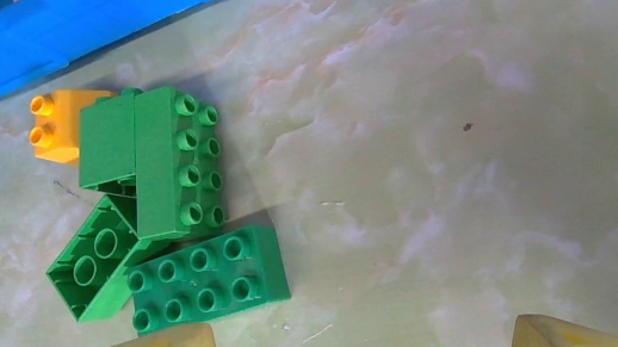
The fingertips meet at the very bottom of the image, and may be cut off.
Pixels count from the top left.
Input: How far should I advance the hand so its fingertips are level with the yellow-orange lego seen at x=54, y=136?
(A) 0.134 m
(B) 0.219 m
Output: (A) 0.134 m
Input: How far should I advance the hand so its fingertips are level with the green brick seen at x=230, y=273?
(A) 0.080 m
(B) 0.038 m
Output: (A) 0.080 m
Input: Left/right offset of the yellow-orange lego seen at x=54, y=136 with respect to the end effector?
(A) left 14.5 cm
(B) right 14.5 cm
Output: (A) left 14.5 cm
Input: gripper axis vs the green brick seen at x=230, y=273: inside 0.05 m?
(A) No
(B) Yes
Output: (A) No
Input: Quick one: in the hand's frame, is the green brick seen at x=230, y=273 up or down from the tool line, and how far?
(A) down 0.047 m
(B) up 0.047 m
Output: (A) down 0.047 m
